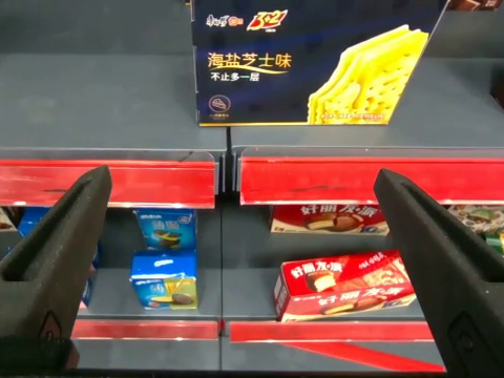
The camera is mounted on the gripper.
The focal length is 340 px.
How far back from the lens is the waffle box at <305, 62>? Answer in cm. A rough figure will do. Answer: 24cm
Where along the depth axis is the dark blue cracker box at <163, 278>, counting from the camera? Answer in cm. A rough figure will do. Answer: 51cm
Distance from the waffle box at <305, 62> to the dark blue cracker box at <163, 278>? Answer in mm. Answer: 378mm
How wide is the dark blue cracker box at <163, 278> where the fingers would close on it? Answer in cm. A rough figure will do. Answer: 10cm
